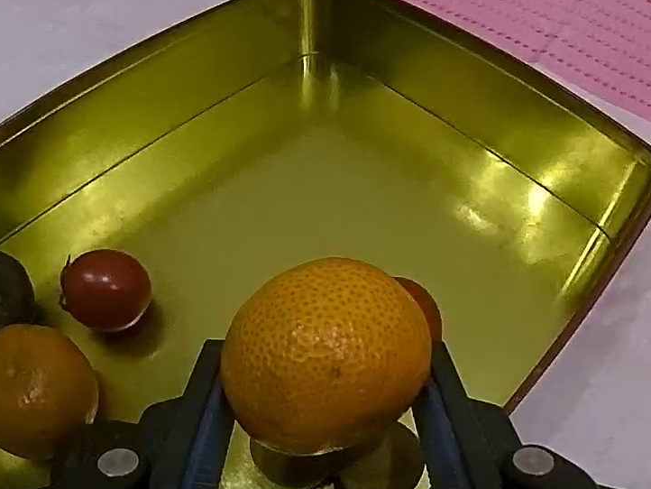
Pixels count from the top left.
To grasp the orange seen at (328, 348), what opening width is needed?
1.6 inches
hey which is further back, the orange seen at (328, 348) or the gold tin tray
the gold tin tray
